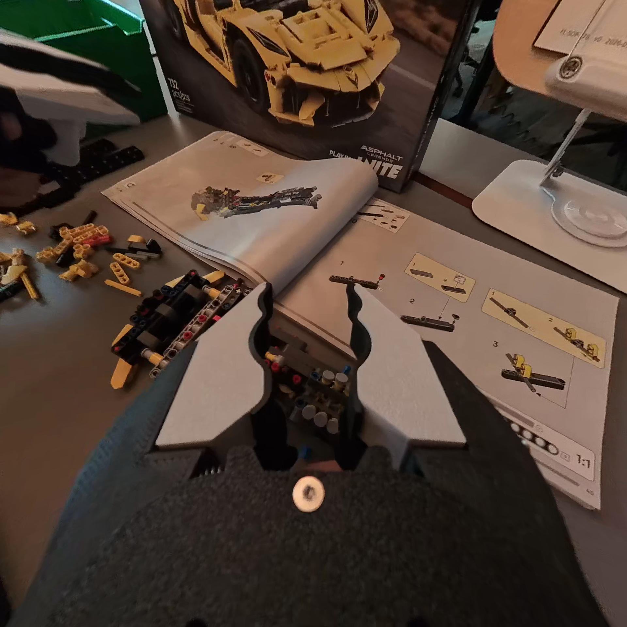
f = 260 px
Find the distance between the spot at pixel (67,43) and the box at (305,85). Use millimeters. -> Roughly 279 mm
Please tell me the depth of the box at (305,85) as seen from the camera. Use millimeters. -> Roughly 290 mm
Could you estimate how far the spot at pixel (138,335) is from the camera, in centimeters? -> Roughly 19.6 cm
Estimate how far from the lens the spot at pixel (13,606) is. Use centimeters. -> Roughly 13.9 cm
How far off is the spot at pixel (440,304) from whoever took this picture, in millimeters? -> Roughly 240 mm
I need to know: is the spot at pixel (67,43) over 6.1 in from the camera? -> Yes
